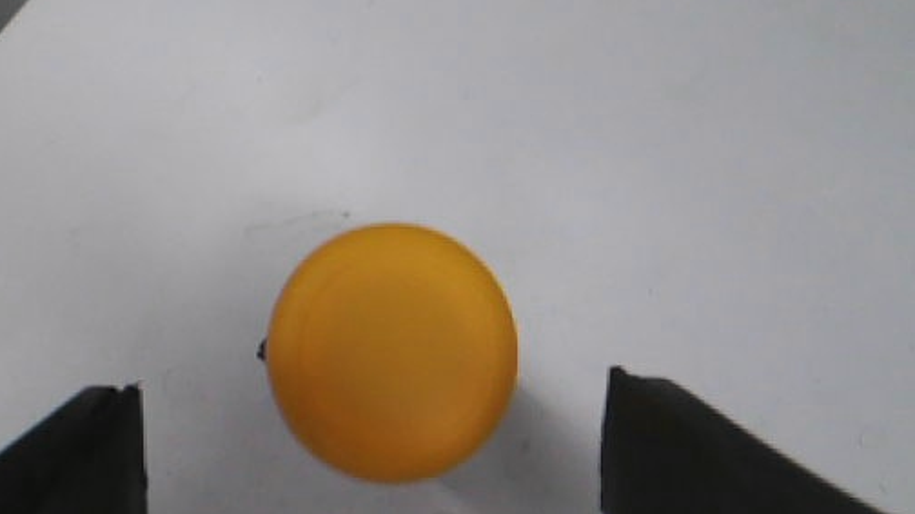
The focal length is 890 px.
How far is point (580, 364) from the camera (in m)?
0.211
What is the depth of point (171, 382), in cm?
20.2
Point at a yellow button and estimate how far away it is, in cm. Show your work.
Position in the image: (393, 327)
Edge pixels: (391, 226), (391, 480)
Apparent span = 480 - 226 = 254 px
Real span: about 3.8 cm
Depth = focal length * real span / apparent span = 890 * 3.8 / 254 = 13.3 cm
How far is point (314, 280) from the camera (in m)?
0.134
